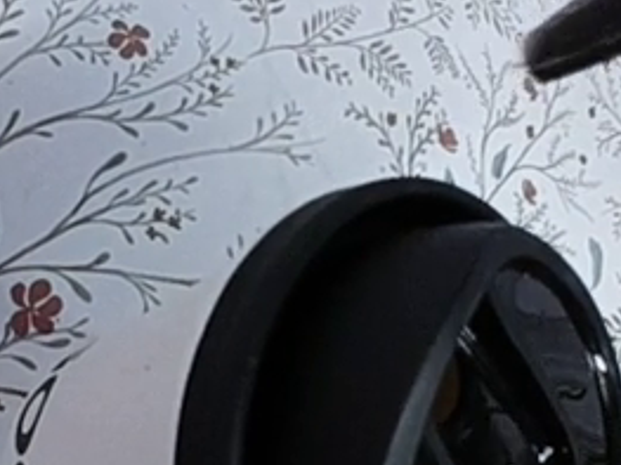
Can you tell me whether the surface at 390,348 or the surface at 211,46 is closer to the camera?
The surface at 390,348, by the look of it.
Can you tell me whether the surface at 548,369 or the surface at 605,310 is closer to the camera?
The surface at 548,369, by the look of it.
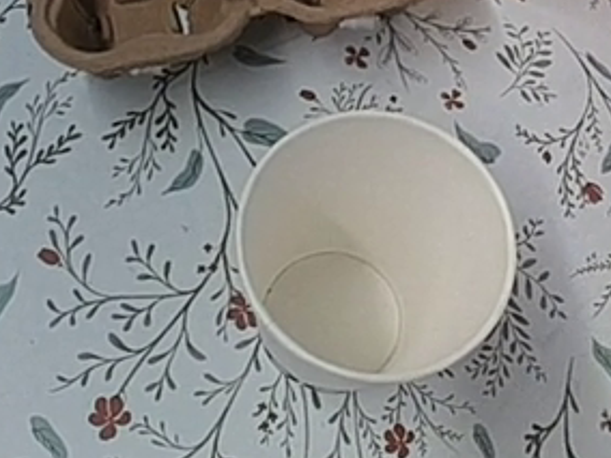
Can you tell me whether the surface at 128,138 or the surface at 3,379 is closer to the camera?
The surface at 3,379, by the look of it.
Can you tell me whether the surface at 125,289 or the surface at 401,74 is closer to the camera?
The surface at 125,289, by the look of it.
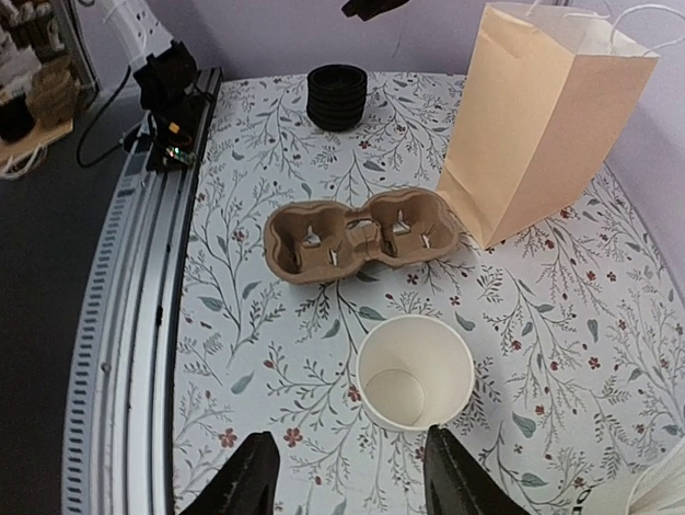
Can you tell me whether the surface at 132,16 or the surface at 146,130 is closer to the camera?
The surface at 132,16, by the look of it.
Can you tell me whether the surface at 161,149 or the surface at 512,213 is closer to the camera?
The surface at 512,213, by the look of it.
